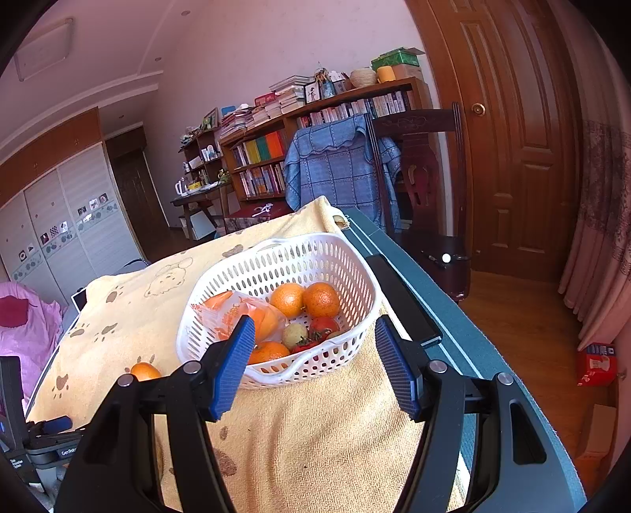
Which is closer: the loose orange located at [145, 371], the point at [183, 83]?
The loose orange located at [145, 371].
Need to know the nearer one: the point at [132, 205] or the white basket located at [347, 257].
The white basket located at [347, 257].
For this image, determine the depth of the dark phone-like slab located at [402, 300].
Approx. 0.246 meters.
From where this photo was taken, how far away is the point at [363, 365]?
Approx. 0.188 meters.
Assess if the point at [490, 206] is at a larger distance from the camera than the point at [174, 112].
No.
0.1 meters: is the point at [351, 373] farther than that from the camera?
Yes.
What distance is the point at [212, 431] from the camera at?
Approx. 0.157 meters.
how far is the dark phone-like slab located at [402, 300] from the loose orange located at [145, 371] in real life
Approx. 0.288 meters.
